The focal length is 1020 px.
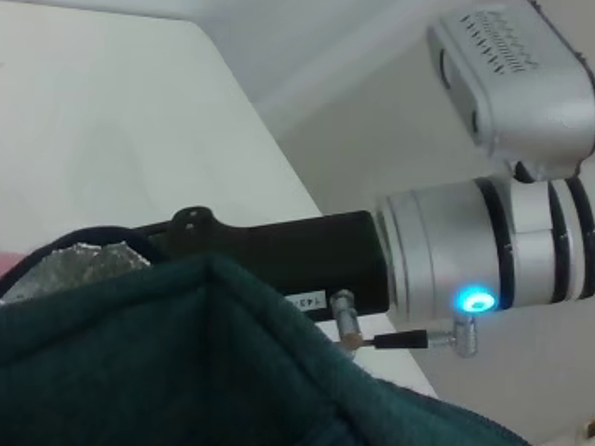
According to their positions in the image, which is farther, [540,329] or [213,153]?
[540,329]

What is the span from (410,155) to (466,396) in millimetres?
382

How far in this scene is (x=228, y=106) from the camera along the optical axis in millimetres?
829

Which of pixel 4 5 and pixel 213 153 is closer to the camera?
pixel 4 5

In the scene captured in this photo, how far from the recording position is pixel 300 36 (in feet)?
3.564

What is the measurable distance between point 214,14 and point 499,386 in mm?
891

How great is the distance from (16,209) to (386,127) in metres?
1.012

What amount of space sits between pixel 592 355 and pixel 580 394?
0.208ft

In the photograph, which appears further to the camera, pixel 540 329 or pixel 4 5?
pixel 540 329

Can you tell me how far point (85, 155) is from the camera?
1.948 ft

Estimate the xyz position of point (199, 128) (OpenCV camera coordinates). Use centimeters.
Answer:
(-7.2, -7.0, 75.6)

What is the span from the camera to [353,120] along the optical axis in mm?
1482

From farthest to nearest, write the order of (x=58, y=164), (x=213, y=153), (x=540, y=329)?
(x=540, y=329) > (x=213, y=153) > (x=58, y=164)

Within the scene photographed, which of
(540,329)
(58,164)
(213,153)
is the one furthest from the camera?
(540,329)

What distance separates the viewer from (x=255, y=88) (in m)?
1.183

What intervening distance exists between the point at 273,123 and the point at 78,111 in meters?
0.809

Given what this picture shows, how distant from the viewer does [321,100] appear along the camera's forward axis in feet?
4.732

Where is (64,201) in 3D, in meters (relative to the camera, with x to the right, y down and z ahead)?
(-0.126, -0.012, 0.551)

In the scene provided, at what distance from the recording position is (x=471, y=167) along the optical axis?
147.0cm

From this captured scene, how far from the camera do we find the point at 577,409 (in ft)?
5.081

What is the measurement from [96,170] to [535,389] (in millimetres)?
1100

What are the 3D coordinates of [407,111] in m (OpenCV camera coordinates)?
(0.155, -0.158, 1.463)

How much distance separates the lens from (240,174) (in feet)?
2.538
